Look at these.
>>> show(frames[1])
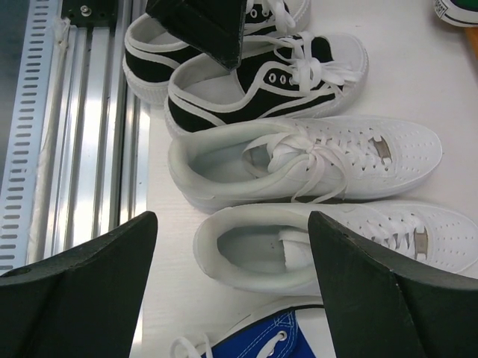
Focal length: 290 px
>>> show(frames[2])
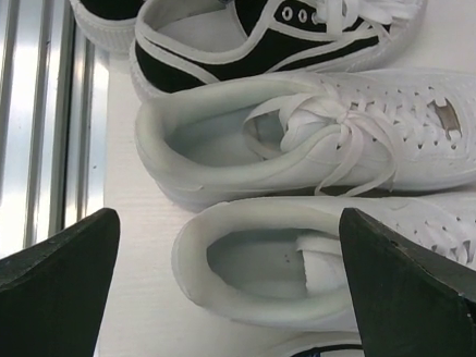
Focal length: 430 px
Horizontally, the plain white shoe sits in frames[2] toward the right.
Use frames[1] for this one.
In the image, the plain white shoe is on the right.
